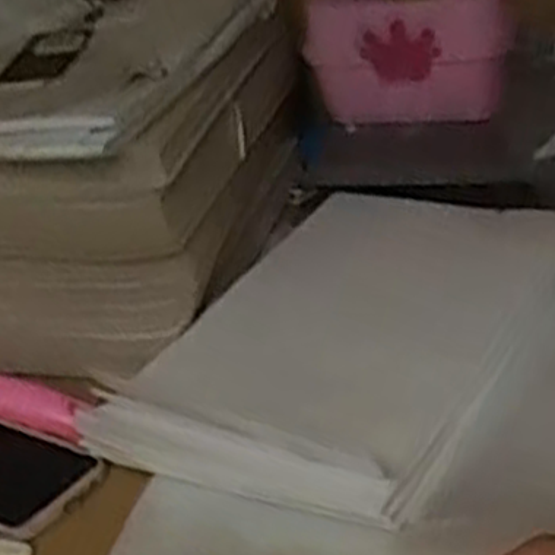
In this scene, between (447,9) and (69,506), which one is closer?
(69,506)

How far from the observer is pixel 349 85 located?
96.9cm

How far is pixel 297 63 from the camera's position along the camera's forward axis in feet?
3.217

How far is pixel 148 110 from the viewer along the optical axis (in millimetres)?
742

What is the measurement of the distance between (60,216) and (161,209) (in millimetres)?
68

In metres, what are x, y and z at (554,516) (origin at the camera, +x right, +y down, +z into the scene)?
(0.160, 0.138, 0.624)

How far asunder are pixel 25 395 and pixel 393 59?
0.417 meters

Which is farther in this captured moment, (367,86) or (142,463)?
(367,86)

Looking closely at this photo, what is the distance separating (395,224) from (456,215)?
0.163 feet

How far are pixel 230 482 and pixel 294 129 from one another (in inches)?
17.73

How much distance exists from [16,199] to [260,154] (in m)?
0.332

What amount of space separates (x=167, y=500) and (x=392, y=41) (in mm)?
453

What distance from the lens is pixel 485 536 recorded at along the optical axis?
61.0 centimetres

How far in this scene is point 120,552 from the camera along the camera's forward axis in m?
0.644

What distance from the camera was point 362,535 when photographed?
606 mm

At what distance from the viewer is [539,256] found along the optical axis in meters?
0.808

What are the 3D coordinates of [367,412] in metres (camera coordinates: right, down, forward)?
(0.056, 0.085, 0.687)

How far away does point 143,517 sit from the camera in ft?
2.161

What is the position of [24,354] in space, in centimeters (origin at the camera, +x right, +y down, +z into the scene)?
(-18.5, 5.7, 83.3)

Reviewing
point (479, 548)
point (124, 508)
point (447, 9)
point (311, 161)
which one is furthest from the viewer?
point (311, 161)

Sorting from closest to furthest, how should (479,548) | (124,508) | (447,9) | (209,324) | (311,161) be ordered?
1. (479,548)
2. (124,508)
3. (209,324)
4. (447,9)
5. (311,161)

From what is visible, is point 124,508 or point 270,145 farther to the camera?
point 270,145

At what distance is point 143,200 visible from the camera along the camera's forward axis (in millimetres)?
743
